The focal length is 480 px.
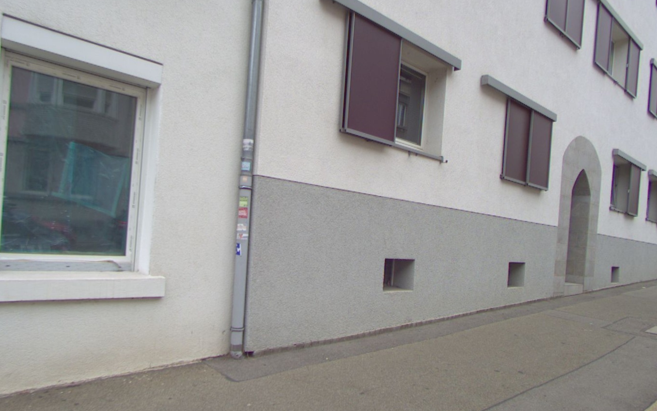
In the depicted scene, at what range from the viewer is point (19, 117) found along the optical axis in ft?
11.0

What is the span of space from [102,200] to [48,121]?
0.71 m

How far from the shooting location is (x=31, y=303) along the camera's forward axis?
3.23 meters

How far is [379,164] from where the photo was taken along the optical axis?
229 inches

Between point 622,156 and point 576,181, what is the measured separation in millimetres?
3615

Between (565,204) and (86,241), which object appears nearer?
(86,241)

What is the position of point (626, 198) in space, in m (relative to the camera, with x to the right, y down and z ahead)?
(7.73, -0.13, 13.52)

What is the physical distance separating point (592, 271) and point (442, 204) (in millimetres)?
6335

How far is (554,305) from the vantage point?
8749 millimetres

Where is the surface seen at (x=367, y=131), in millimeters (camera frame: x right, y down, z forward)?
(419, -781, 5443)

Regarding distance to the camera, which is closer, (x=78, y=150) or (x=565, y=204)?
(x=78, y=150)

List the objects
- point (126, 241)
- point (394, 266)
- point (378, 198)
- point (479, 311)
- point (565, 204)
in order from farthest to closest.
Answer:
1. point (565, 204)
2. point (479, 311)
3. point (394, 266)
4. point (378, 198)
5. point (126, 241)

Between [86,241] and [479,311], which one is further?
[479,311]

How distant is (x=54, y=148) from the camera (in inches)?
140

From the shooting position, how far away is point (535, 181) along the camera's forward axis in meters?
8.71

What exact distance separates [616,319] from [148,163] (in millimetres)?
7556

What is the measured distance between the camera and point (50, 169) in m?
3.54

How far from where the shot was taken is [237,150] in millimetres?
4544

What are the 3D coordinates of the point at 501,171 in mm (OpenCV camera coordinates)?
(2727, -512, 8050)

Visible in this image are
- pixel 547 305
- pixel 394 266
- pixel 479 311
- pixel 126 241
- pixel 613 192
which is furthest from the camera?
pixel 613 192

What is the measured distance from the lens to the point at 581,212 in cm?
1134

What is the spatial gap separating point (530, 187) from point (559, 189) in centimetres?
126

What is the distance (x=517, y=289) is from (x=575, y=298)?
2.08 m
